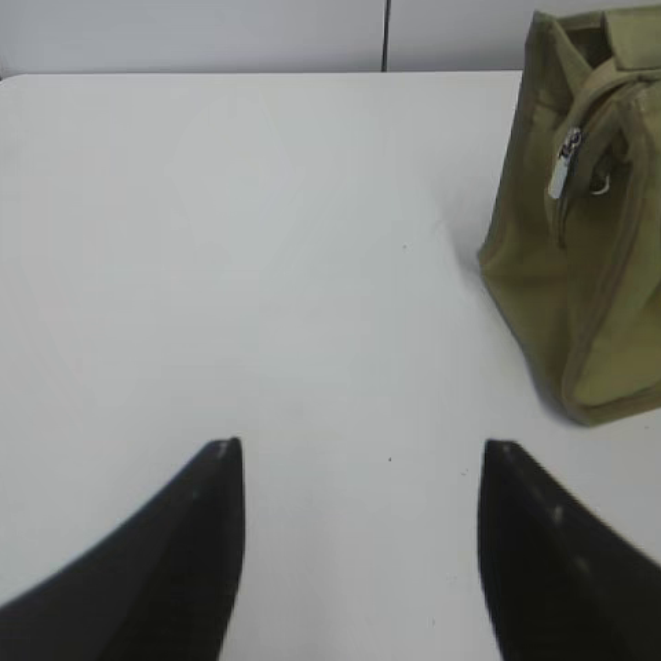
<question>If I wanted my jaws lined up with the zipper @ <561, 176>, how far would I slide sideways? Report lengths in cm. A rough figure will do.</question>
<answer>11 cm to the right</answer>
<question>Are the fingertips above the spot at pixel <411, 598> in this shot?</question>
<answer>yes</answer>
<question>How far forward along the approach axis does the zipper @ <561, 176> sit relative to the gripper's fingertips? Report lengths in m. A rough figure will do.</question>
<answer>approx. 0.26 m</answer>
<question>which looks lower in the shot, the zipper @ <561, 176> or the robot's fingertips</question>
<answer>the robot's fingertips</answer>
